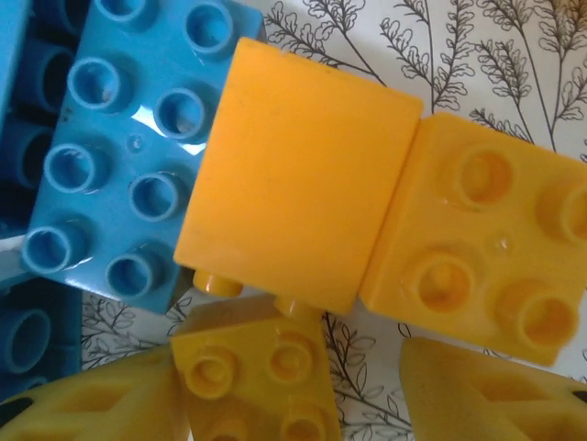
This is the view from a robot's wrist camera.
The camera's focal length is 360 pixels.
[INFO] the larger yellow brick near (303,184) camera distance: 59mm.
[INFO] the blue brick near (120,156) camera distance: 68mm.
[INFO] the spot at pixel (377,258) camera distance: 57mm.
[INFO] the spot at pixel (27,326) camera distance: 80mm.
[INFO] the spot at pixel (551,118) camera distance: 89mm.
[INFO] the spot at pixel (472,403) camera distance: 60mm.
